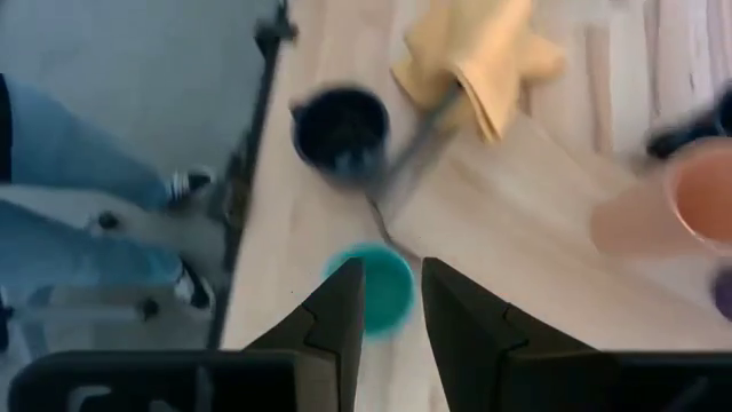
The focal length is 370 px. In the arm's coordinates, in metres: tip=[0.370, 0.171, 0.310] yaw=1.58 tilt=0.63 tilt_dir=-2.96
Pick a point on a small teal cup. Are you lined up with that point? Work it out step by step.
Small teal cup: at (387, 270)
Spot straight below the gripper: (407, 294)
Error right in the picture ≈ -0.018 m
Error up in the picture ≈ 0.020 m
Picture right, in the arm's axes = (cos(yaw), sin(yaw)) = (cos(1.58), sin(1.58)) = (-0.009, 1.000)
Picture up, in the arm's axes = (-sin(yaw), cos(yaw)) = (-1.000, -0.009)
Move = error right * picture right + error up * picture up = -0.018 * (-0.009, 1.000) + 0.020 * (-1.000, -0.009) = (-0.020, -0.018) m
New position = tip + move = (0.370, 0.171) + (-0.020, -0.018) = (0.350, 0.153) m
Length of the move = sqrt((-0.020)^2 + (-0.018)^2) = 0.027 m
Lined up (within 0.02 m)? 0.027 >= 0.02, so no
